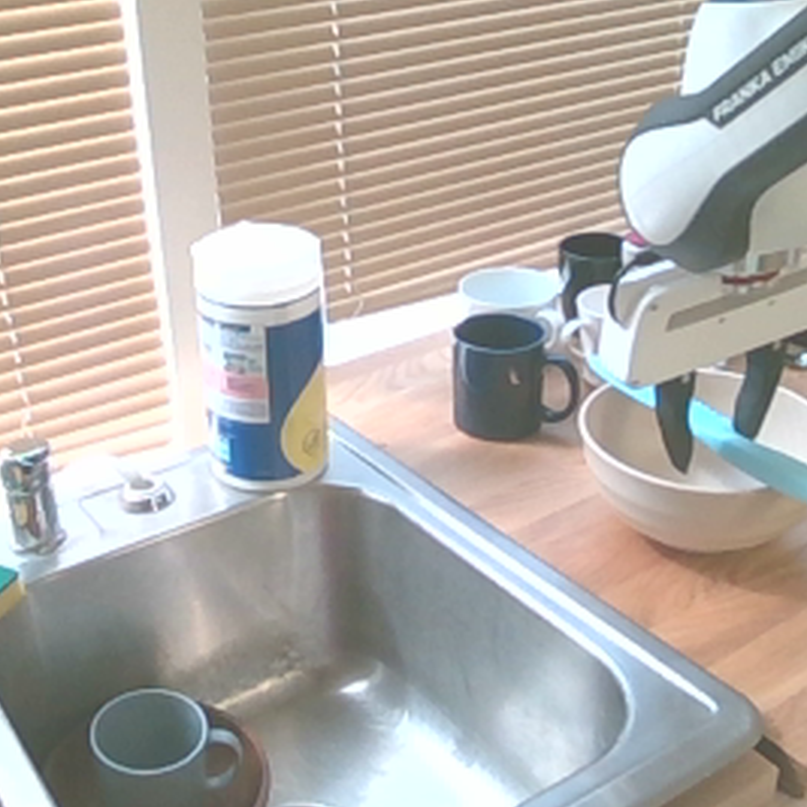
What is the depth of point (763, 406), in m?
0.88
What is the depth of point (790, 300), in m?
0.83
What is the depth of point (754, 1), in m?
0.70
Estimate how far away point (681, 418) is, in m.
0.85
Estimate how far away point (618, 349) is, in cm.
79.5
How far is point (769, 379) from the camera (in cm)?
87.0
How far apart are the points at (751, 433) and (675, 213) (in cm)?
33.0
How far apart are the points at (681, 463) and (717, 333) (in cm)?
10.9
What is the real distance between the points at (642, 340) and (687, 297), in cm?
4.1
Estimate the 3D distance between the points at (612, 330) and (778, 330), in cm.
13.6
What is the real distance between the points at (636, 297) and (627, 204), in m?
0.12
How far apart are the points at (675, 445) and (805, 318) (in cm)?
12.8
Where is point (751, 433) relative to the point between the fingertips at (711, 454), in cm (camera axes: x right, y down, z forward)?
3.1, -1.5, 0.5
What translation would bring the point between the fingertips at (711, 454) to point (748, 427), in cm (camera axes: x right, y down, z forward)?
3.0, -2.0, 0.6
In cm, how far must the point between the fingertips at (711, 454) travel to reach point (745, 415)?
4.0
